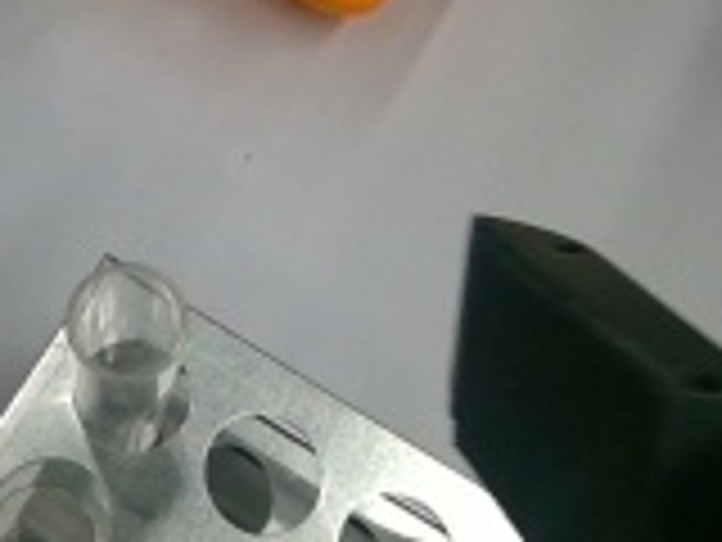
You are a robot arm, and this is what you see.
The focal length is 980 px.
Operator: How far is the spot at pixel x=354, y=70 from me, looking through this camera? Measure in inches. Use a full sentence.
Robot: From where the picture was taken, the spot at pixel x=354, y=70 is about 11 in away.
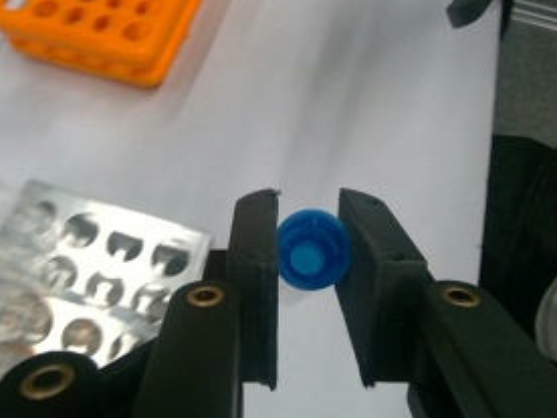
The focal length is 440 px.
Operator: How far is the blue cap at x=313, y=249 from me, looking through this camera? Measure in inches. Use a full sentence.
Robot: From where the picture was taken, the blue cap at x=313, y=249 is about 4 in away.
